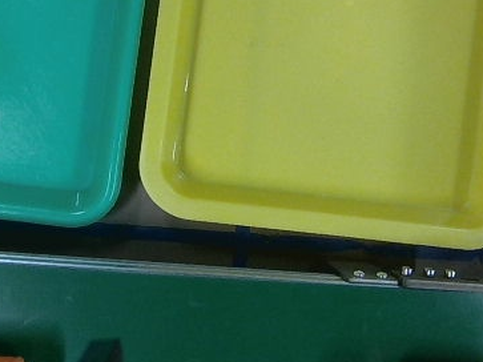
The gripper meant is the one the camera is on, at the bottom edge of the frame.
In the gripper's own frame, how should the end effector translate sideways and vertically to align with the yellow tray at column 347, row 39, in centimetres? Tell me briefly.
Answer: Move 5.0cm to the right and 8.8cm up.
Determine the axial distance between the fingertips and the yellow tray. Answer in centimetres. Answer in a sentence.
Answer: Only counting the approach direction, the yellow tray is forward of the fingertip plane by 29.8cm.
